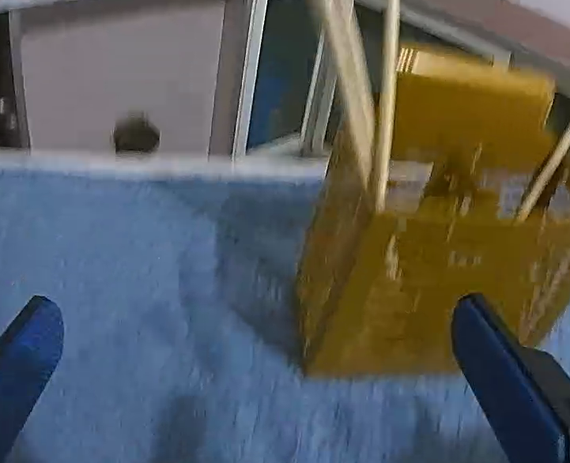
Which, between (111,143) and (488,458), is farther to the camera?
(111,143)

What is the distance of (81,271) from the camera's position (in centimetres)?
29.1

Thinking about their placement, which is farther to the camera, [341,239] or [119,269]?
[119,269]

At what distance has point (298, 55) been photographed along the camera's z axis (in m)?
1.344

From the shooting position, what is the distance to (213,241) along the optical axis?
0.337m

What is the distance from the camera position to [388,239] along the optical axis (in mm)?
199

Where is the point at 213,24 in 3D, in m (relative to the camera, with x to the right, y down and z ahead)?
(-0.178, -0.517, 1.140)

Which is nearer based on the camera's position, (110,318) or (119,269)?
(110,318)

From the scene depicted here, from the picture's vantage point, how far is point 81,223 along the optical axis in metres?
0.322

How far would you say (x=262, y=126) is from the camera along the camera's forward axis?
4.710ft

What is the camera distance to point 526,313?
0.248 metres

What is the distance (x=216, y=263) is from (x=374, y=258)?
14.3 centimetres

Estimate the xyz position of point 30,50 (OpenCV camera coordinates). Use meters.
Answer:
(-0.501, -0.347, 0.820)

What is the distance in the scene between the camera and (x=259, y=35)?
1.189 meters

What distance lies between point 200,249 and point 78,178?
0.119 m

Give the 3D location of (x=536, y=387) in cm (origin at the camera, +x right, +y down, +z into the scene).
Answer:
(4.7, 3.0, 8.0)

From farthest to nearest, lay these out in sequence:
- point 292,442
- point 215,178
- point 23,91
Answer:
point 23,91 > point 215,178 > point 292,442

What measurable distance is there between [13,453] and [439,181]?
273 millimetres

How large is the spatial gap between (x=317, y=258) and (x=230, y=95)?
109.8cm

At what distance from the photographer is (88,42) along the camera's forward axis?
919 millimetres

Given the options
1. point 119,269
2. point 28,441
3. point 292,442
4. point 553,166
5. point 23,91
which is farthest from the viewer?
point 23,91

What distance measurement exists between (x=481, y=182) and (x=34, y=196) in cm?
31.1

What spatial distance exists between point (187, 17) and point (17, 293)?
0.979 m
